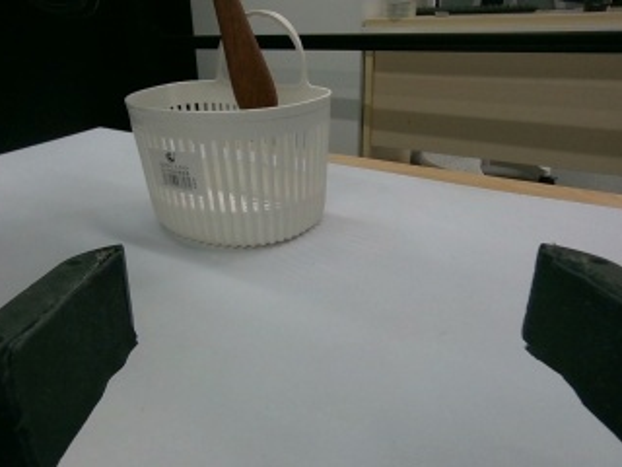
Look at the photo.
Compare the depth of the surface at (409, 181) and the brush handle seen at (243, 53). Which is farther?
the surface at (409, 181)
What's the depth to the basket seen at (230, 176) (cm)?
28.1 cm
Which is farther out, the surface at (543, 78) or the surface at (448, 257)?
the surface at (543, 78)
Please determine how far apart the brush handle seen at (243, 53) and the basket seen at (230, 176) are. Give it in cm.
9.6 cm
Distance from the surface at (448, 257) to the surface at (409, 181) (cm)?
14.8 cm
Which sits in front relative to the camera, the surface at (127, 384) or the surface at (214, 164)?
the surface at (127, 384)
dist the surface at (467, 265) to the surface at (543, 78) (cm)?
117.6 cm
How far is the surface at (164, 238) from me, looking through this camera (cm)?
32.7 cm
